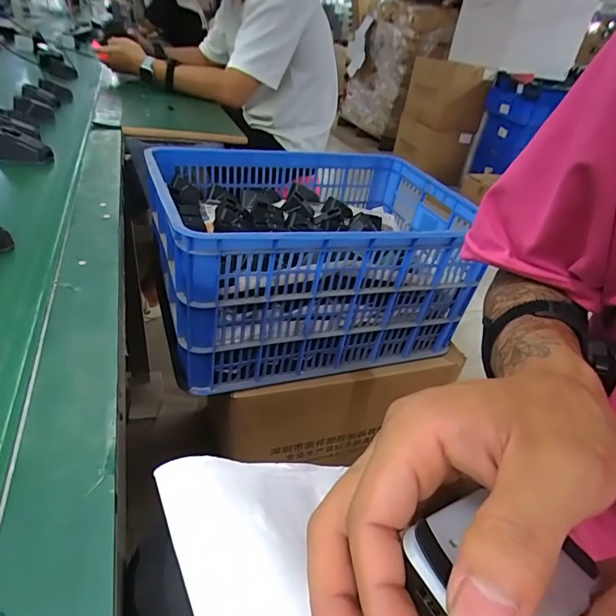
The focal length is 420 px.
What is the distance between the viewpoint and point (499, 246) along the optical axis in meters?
0.33

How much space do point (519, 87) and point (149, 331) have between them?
236.7 cm

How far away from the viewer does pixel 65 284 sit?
1.221 ft

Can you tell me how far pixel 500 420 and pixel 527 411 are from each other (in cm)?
1.0

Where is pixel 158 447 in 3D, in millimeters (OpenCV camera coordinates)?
(-359, 335, 1016)

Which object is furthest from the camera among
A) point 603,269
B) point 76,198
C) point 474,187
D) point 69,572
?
point 474,187

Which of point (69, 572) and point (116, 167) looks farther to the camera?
point (116, 167)

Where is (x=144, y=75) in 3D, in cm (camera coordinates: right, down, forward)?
(-51.9, -73.7, 134.4)

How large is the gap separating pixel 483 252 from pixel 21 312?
37.5 centimetres

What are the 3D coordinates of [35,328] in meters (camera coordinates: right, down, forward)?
(-0.211, 0.016, 0.329)

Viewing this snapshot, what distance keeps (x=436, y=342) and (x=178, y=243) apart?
569mm

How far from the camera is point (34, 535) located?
0.665 ft

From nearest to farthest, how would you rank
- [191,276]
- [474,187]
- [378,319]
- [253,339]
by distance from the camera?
[191,276]
[253,339]
[378,319]
[474,187]

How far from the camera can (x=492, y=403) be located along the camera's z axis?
15.2 centimetres

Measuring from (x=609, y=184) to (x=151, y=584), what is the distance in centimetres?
33.4

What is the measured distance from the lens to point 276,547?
0.20 m

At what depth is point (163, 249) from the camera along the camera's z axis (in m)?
0.81

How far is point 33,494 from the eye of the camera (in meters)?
0.22

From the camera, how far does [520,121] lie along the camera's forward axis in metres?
2.48

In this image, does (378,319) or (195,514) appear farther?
(378,319)

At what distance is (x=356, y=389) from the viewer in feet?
2.66

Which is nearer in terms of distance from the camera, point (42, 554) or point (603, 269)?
point (42, 554)

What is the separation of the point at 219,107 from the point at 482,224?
3.536ft
